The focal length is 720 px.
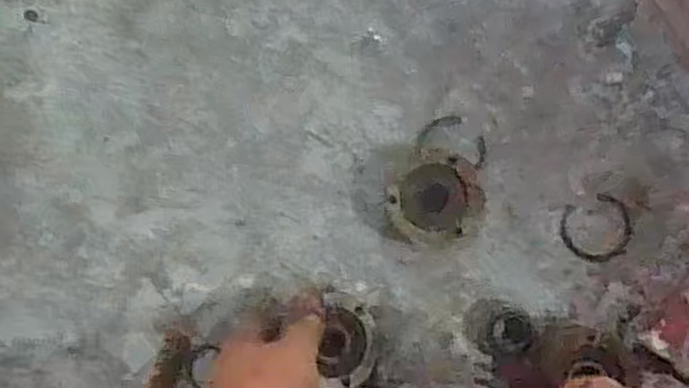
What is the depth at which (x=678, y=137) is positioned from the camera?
0.51m

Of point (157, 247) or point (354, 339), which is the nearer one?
point (354, 339)

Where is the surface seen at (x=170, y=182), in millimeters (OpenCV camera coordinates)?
(-130, -9, 538)

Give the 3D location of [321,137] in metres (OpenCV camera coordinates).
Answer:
(-0.017, -0.042, 0.534)

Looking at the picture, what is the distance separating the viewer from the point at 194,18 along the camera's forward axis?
55.3cm

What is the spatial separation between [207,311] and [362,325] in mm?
118

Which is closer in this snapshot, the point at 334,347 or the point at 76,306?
the point at 334,347

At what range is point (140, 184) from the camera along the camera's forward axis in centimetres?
53.9

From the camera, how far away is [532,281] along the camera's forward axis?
1.657 feet

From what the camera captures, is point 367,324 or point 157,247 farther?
point 157,247

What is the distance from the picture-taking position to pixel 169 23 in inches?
21.85

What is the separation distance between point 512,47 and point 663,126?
12.1cm

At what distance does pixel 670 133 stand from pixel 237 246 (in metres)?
0.32

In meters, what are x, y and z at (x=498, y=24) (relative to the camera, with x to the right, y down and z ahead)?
(0.113, -0.125, 0.527)

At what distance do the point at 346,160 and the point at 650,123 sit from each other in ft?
0.72

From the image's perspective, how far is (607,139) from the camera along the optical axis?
51.4 cm

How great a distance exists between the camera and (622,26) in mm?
522

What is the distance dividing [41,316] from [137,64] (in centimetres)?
20.3

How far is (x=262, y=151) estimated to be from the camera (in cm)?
53.6

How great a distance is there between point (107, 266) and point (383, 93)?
24.1cm

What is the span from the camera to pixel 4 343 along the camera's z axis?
1.743 ft
